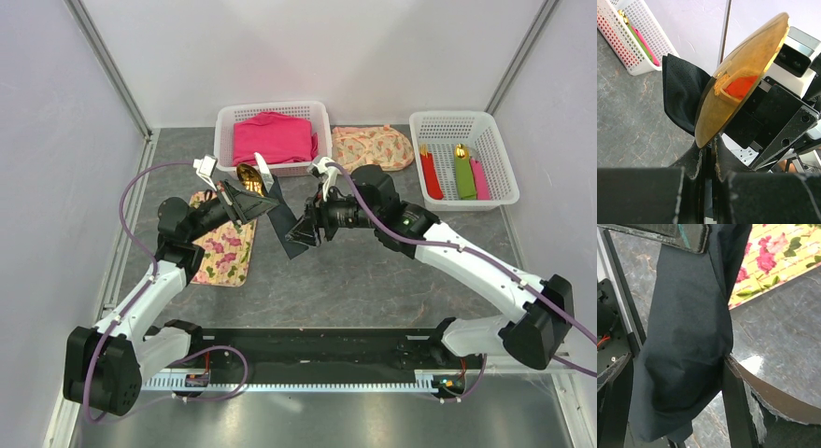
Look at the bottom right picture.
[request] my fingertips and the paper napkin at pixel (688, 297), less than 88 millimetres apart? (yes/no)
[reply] Yes
